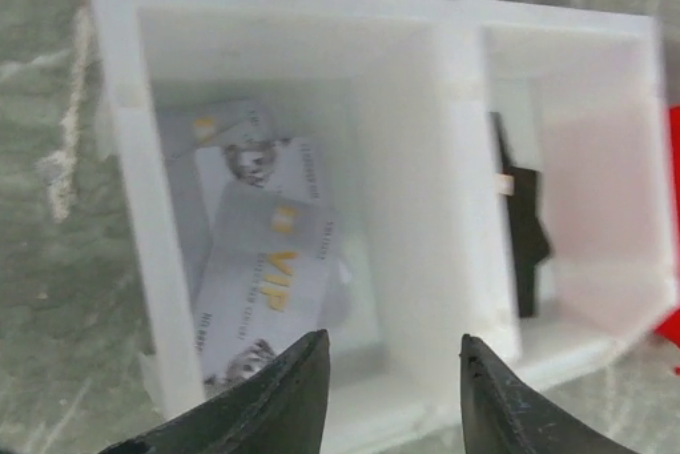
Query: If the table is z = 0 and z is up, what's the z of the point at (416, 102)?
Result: 61 mm
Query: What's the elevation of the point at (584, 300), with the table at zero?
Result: 25 mm
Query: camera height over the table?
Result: 256 mm
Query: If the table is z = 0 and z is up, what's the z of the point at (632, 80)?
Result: 71 mm
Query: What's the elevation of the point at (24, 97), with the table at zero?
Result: 0 mm
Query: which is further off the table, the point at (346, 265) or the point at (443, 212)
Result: the point at (443, 212)
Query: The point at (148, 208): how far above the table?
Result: 78 mm
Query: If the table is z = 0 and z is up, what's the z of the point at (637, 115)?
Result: 71 mm
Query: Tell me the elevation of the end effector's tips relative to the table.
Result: 126 mm
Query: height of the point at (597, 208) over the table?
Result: 41 mm
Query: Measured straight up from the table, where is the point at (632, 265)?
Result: 60 mm
